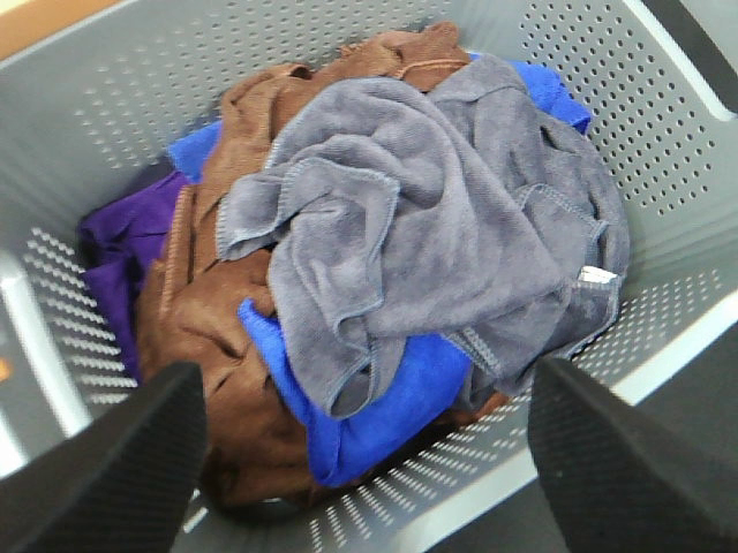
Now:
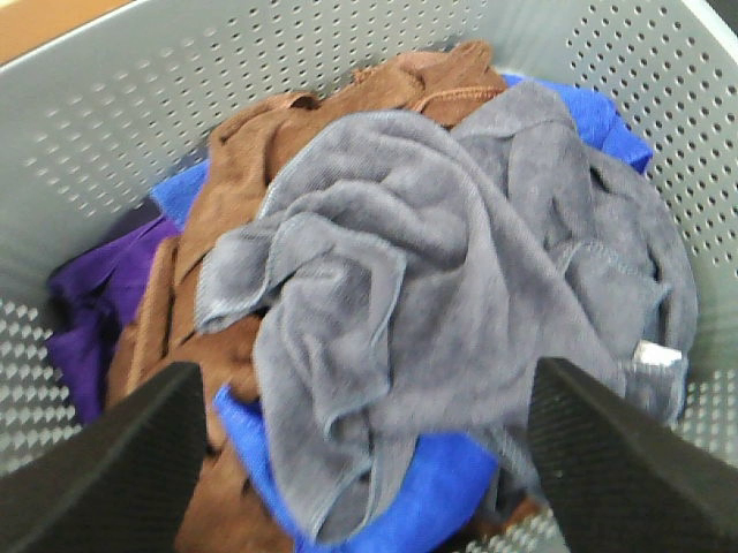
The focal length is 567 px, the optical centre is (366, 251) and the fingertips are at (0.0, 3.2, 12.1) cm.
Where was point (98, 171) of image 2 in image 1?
[128, 126]
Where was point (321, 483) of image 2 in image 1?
[331, 371]
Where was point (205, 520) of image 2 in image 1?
[234, 410]
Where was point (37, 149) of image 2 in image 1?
[85, 101]
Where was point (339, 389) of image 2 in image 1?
[343, 300]
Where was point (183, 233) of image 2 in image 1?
[201, 181]
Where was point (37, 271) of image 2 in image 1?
[71, 215]
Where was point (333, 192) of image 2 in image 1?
[331, 144]
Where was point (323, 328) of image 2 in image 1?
[327, 254]
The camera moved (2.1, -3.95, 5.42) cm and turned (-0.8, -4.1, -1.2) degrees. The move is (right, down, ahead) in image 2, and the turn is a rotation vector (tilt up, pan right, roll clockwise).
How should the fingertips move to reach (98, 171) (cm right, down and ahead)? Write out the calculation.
Same point in image 1: (128, 126)
Lens distortion: small
Corrected for the turn = (128, 126) rotated by (0.8, 4.1, 1.2) degrees = (176, 117)
Shift in x = 176 - 98 = 78 px
Pixels from centre = 176 - 366 = -190 px
Depth = (focal length * move right - pixels from centre * move ahead) / shift = (567 * 2.1 - (-190) * 5.42) / 78 = (1190.7 - (-1029.8)) / 78 = 2220.5 / 78 = 28.5 cm
Right of the camera: about -13.3 cm
Down from the camera: about -4.0 cm
From the fingertips = (right, down, depth) - fingertips = (-13.3, -4.0, 28.5) - (0.0, 3.2, 12.1) = (-13.3, -7.2, 16.4) cm
Would the fingertips close on that exact spot? no
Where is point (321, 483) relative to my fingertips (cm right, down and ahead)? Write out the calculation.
Same point in image 1: (331, 371)
Lens distortion: small
Corrected for the turn = (331, 371) rotated by (0.8, 4.1, 1.2) degrees = (369, 362)
Shift in y = 362 - 483 = -121 px
Pixels from centre = 362 - 251 = 111 px
Depth = (focal length * move down - pixels from centre * move ahead) / shift = (567 * (-3.95) - 111 * 5.42) / (-121) = (-2239.65 - 601.62) / (-121) = -2841.27 / (-121) = 23.5 cm
Right of the camera = (x - centre x) * depth / focal length = (321 - 366) * 23.5 / 567 = -1.9 cm
Down from the camera = (y - centre y) * depth / focal length = (483 - 251) * 23.5 / 567 = 9.6 cm
From the fingertips = (right, down, depth) - fingertips = (-1.9, 9.6, 23.5) - (0.0, 3.2, 12.1) = (-1.9, 6.4, 11.4) cm
Would the fingertips close on that exact spot? no
